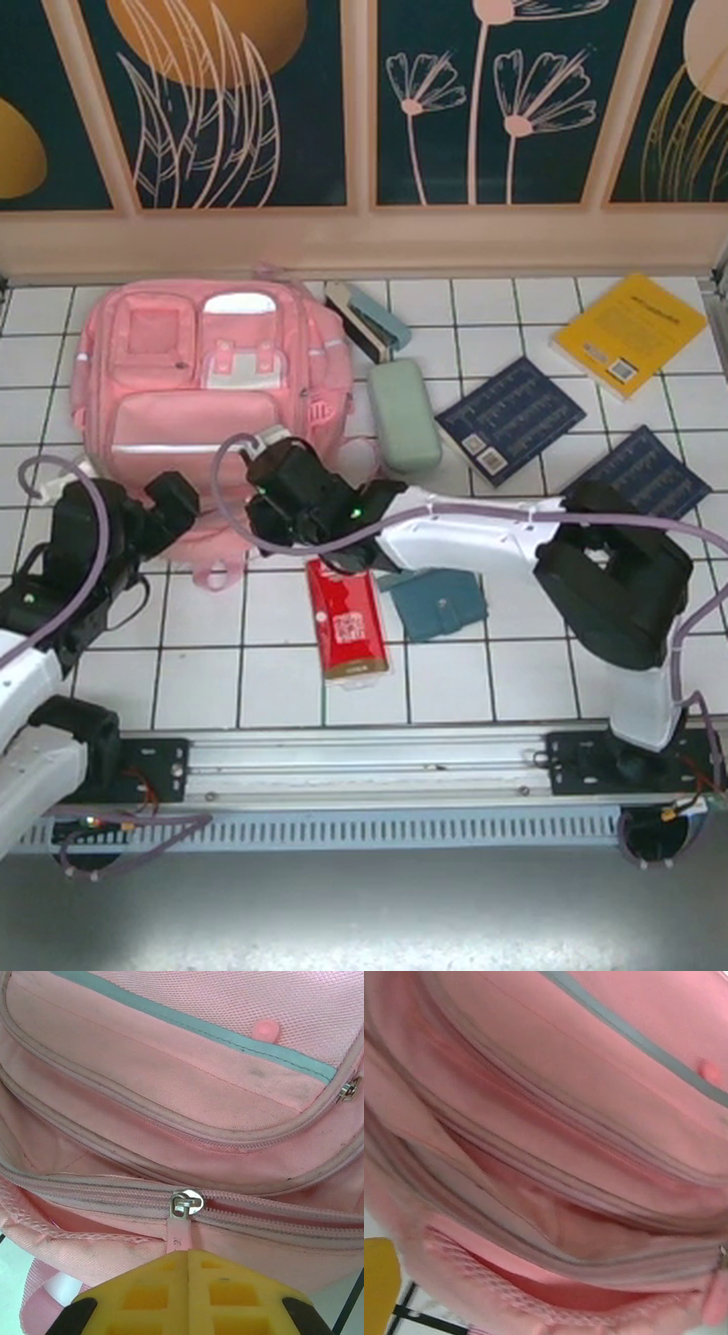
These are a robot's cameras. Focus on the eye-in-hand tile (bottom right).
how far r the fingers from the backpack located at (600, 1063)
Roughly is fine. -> about 11 centimeters
